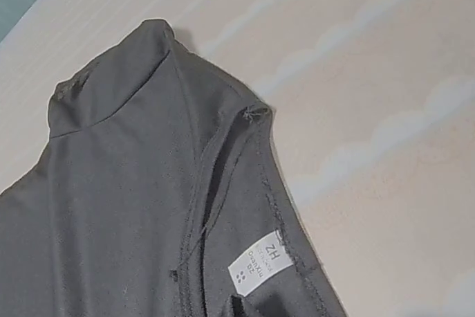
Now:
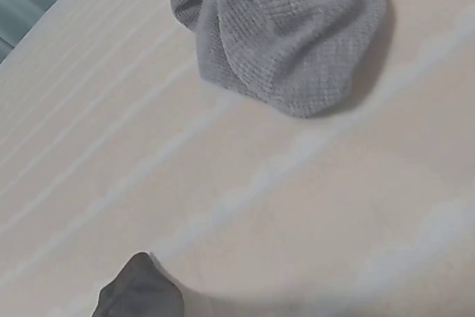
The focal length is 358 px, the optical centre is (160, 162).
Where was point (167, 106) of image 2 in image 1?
out of view
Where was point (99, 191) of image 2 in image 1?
[118, 30]
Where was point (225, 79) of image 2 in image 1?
out of view
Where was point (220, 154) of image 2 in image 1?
out of view
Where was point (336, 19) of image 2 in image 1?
out of view
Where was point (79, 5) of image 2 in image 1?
out of view
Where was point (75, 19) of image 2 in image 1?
out of view
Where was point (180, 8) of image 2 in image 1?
out of view
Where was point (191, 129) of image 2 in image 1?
out of view
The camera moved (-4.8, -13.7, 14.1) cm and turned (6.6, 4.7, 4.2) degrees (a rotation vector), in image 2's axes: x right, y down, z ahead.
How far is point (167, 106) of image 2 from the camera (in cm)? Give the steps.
In image 1: out of view, so can't triangulate
Depth by eye ≈ 30.0 cm
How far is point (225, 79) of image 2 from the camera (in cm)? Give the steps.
In image 1: out of view, so can't triangulate
Depth by eye ≈ 23.3 cm
